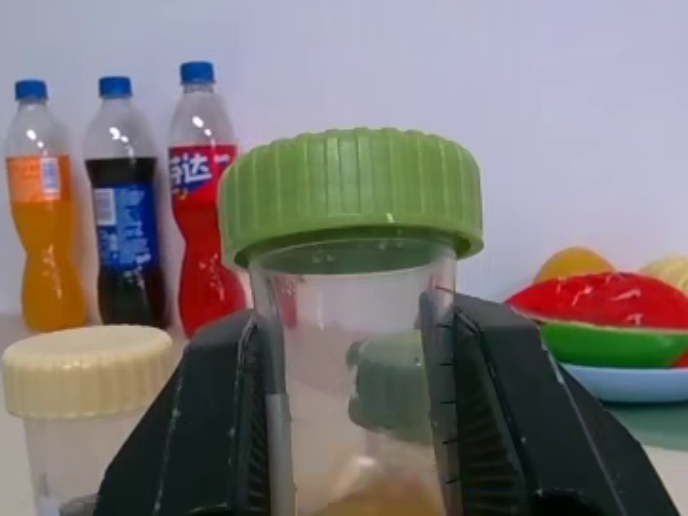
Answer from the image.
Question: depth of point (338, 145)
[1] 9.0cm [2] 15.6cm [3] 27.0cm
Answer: 1

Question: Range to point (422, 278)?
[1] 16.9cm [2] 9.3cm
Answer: 2

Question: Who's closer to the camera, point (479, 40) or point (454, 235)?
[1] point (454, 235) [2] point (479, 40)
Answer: 1

